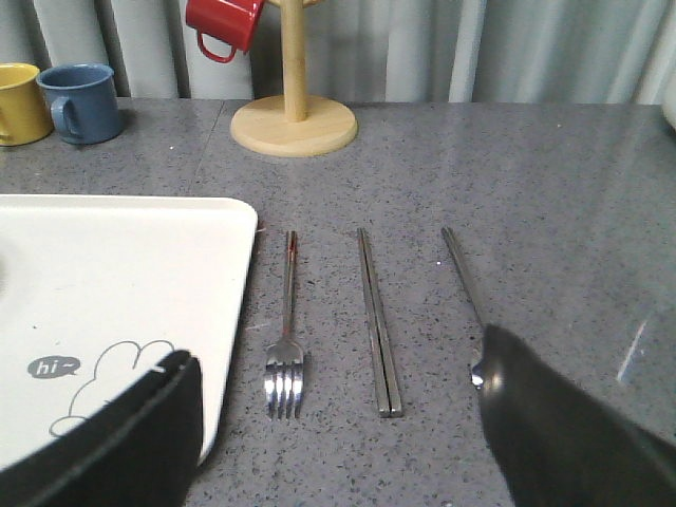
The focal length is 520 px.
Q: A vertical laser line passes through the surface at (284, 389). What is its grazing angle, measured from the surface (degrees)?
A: about 80 deg
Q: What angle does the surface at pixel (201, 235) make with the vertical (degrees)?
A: about 90 deg
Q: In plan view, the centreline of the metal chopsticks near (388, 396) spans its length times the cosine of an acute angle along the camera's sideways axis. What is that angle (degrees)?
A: about 86 deg
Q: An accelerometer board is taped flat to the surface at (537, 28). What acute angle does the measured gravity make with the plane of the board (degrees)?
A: about 3 deg
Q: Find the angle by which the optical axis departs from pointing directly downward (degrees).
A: about 51 deg
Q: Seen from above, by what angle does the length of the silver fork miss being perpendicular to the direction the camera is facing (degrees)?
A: about 87 deg
